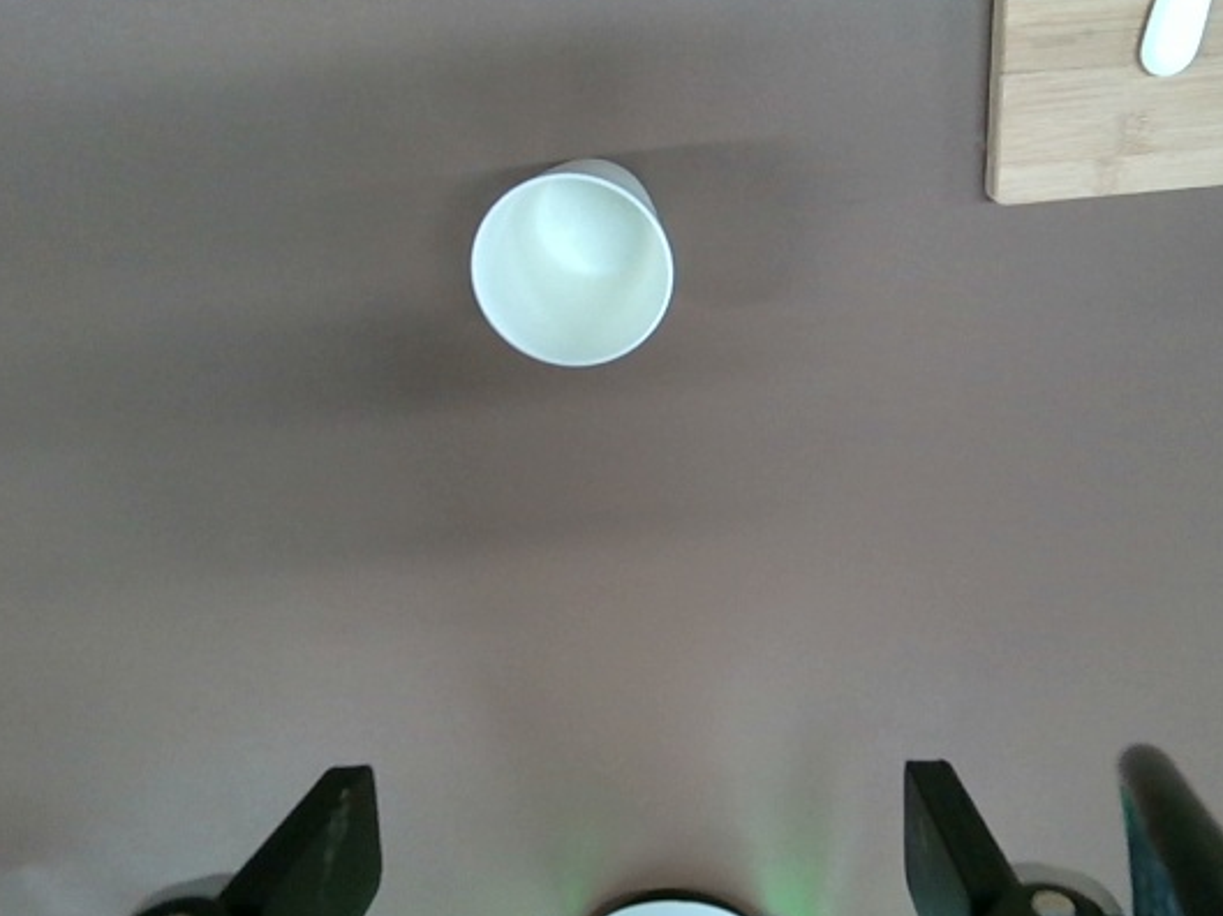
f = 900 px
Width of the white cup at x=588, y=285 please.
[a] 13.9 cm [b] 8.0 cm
b
